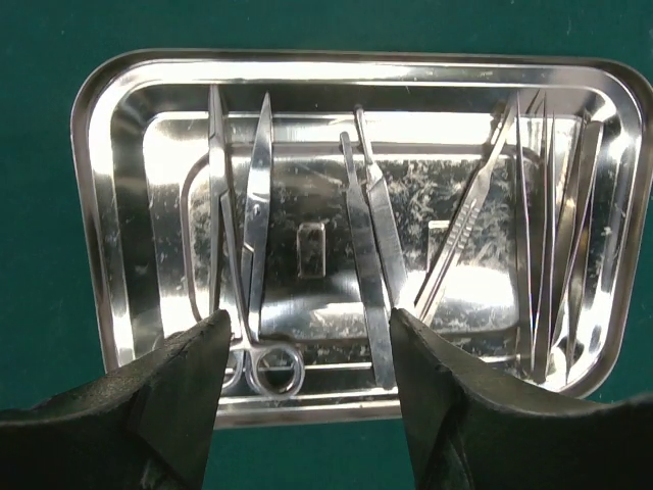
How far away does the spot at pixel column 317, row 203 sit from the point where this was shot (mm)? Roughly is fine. The distance between the camera and the spot at pixel column 317, row 203 comes out to 178 mm.
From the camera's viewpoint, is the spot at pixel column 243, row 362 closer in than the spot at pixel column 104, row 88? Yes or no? no
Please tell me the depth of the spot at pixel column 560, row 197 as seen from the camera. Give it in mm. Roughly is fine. Measured from the camera, the spot at pixel column 560, row 197 is 187 mm away.
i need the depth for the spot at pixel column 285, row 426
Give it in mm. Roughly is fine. The image puts the spot at pixel column 285, row 426 at a depth of 202 mm.
